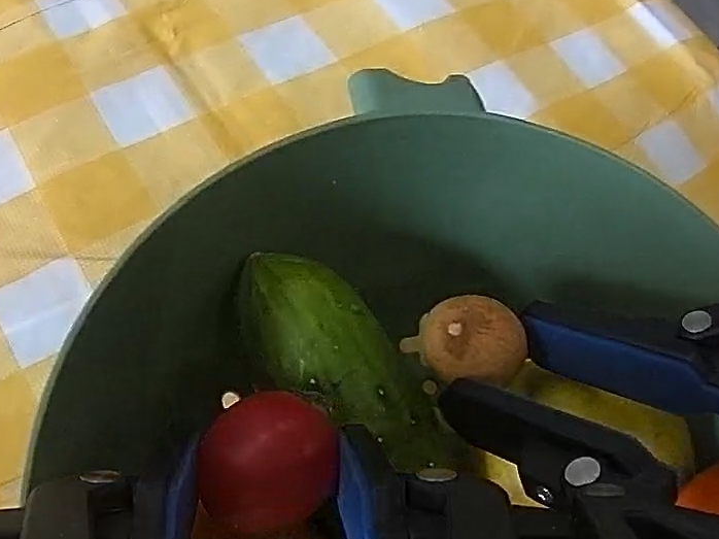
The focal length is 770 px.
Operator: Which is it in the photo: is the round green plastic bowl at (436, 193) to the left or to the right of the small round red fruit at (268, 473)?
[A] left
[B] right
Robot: [B]
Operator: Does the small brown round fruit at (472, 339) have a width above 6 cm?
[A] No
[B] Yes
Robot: [A]
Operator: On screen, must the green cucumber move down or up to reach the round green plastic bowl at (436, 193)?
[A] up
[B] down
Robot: [A]
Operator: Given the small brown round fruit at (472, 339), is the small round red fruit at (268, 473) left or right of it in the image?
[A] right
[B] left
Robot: [B]
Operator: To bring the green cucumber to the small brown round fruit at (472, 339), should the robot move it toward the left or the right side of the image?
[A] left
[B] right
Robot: [B]
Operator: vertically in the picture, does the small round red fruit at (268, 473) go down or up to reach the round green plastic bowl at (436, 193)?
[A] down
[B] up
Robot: [B]
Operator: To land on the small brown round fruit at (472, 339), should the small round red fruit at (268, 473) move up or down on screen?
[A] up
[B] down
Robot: [A]
